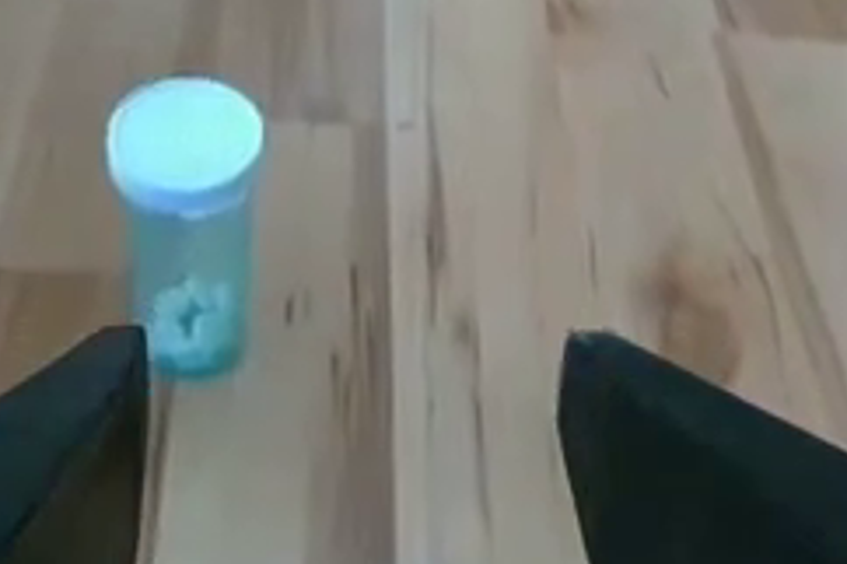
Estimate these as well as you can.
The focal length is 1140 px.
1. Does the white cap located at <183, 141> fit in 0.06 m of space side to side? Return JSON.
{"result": true}
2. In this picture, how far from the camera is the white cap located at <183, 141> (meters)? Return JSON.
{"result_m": 0.190}
